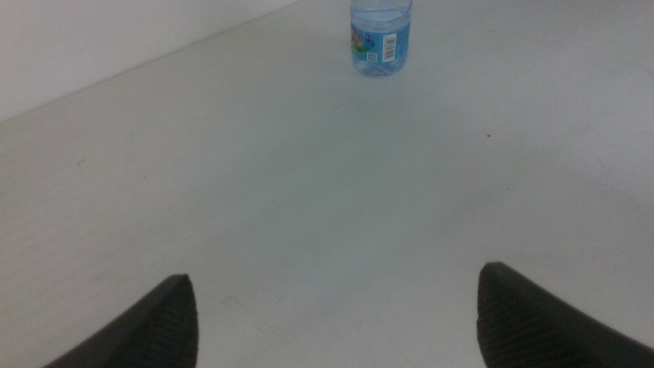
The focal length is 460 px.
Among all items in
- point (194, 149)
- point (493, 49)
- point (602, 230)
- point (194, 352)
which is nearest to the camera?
point (194, 352)

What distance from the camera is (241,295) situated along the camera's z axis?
378 millimetres

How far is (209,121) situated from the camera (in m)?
0.53

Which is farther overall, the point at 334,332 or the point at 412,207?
the point at 412,207

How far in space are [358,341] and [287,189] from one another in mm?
165

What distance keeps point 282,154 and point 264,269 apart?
0.14 m

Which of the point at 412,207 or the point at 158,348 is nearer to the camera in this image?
the point at 158,348

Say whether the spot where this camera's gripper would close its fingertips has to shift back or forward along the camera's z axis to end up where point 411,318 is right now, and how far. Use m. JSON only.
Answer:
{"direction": "forward", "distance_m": 0.233}

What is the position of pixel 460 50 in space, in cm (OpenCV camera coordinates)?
(16.3, -16.3, 56.8)

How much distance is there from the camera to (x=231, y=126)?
52.1cm

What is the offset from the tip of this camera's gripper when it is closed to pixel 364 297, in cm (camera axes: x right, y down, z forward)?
(2.6, 6.0, 24.7)

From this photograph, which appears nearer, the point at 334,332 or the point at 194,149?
the point at 334,332

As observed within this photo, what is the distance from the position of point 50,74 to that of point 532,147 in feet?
1.75

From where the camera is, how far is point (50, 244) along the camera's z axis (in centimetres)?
43.2

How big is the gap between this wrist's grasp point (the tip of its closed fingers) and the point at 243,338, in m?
0.26

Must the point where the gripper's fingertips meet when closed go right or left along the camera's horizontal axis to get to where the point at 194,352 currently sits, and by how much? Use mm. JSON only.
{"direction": "left", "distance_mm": 37}

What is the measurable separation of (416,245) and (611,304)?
0.488 feet

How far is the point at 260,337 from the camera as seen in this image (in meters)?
0.35

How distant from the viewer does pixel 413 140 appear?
0.48m

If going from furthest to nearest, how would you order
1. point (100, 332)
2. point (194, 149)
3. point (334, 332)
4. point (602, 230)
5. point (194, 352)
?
point (194, 149)
point (602, 230)
point (334, 332)
point (194, 352)
point (100, 332)

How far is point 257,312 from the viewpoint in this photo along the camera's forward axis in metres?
0.37

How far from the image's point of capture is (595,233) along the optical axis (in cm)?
38.6

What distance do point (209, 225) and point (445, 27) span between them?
1.306 ft

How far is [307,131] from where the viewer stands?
0.50 metres

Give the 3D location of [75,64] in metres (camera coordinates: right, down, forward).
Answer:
(-0.293, -0.138, 0.543)

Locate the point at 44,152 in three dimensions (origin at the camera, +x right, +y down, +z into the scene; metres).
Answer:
(-0.314, -0.034, 0.518)

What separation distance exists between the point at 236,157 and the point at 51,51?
0.25 m
